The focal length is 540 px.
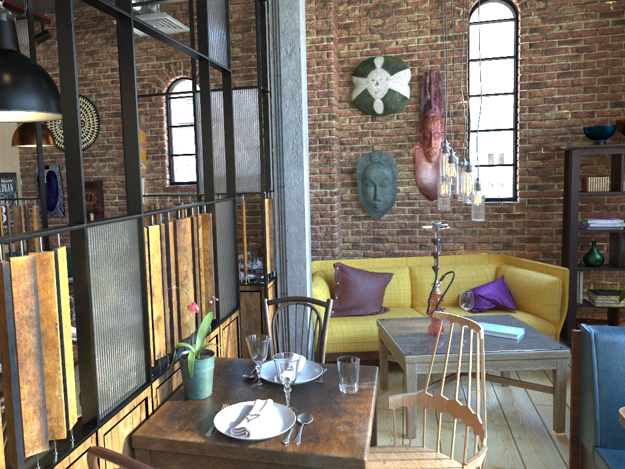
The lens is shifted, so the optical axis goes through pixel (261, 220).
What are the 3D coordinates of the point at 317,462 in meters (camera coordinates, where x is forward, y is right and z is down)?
(1.58, 0.17, 0.71)

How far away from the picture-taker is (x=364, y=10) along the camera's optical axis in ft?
15.9

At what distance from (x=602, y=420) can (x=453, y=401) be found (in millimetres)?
741

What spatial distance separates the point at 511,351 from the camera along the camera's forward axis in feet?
9.91

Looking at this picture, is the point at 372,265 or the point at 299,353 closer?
the point at 299,353

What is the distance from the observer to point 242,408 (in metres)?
1.88

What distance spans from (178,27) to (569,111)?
3.48 metres

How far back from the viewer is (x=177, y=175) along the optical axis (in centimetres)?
559

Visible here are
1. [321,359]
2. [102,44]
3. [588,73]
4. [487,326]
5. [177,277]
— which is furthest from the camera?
[102,44]

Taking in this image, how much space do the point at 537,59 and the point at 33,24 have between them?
157 inches

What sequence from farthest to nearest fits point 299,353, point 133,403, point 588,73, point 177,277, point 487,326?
point 588,73
point 299,353
point 487,326
point 177,277
point 133,403

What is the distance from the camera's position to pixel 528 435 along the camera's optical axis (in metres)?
3.08

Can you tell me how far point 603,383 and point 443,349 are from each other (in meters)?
0.92

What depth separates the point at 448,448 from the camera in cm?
297

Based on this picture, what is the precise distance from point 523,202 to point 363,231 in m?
1.39

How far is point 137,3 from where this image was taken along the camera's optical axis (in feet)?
11.5

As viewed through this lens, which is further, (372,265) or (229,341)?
(372,265)

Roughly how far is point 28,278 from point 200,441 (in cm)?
76

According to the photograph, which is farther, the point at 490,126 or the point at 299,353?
the point at 490,126

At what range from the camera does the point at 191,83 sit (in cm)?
545

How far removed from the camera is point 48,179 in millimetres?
5724

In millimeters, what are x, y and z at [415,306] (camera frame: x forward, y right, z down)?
(4591, 1315, 736)

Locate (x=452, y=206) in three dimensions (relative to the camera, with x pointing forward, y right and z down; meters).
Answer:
(4.82, 1.71, -0.12)
